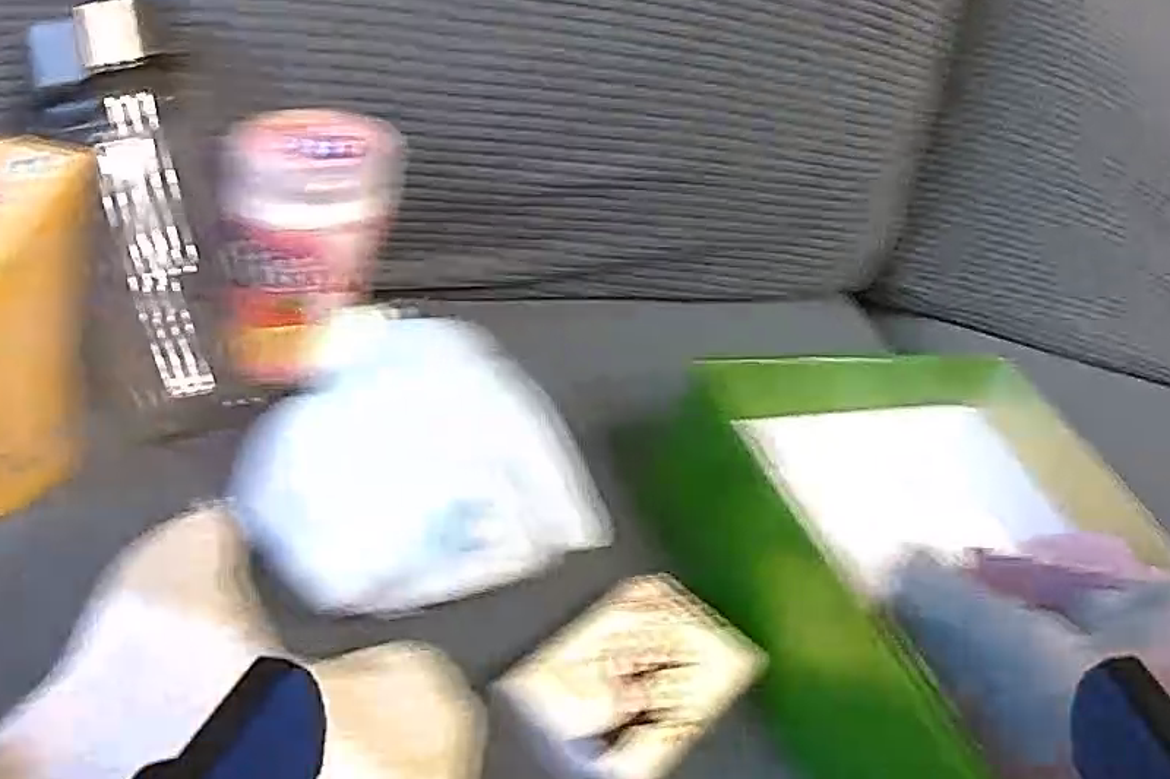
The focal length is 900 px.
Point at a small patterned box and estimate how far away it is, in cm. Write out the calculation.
Position in the image: (633, 683)
Opposite edges: (568, 624), (692, 748)
Size in pixels = √((692 − 568)² + (748 − 624)²) = 175 px
Physical size ≈ 5.7 cm
Distance = focal length × physical size / size in pixels = 900 × 5.7 / 175 = 29.3 cm
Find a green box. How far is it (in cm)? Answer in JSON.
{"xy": [824, 624], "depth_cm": 28.6}
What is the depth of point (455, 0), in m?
0.345
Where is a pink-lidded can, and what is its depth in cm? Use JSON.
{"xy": [304, 236], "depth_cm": 31.2}
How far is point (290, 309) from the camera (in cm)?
33.6
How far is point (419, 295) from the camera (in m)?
0.427
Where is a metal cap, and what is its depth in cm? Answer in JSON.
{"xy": [111, 35], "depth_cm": 25.8}
